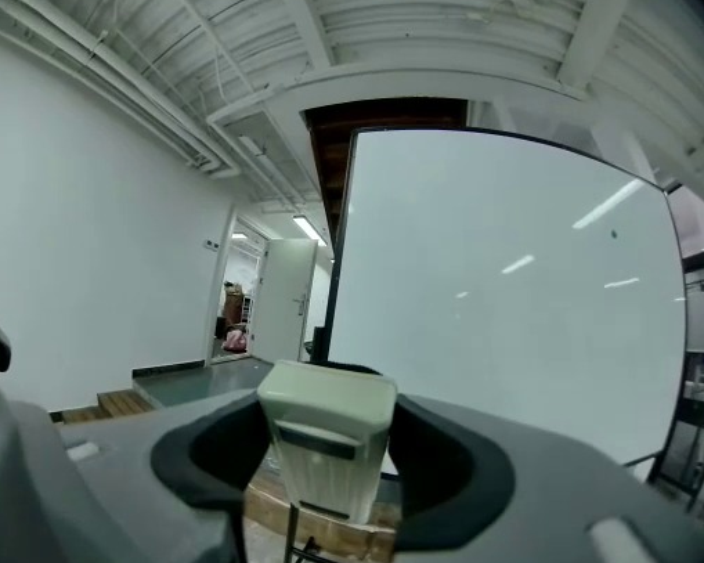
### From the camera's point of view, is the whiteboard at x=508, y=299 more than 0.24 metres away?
yep

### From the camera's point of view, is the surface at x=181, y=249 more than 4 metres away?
nope

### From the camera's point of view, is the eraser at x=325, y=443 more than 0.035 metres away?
yep

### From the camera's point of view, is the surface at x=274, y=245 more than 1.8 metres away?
yep

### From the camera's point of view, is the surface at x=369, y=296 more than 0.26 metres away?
yep

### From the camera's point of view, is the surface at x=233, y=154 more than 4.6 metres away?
nope

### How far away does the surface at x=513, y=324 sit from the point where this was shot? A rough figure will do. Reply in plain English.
Estimated at 0.37 metres.

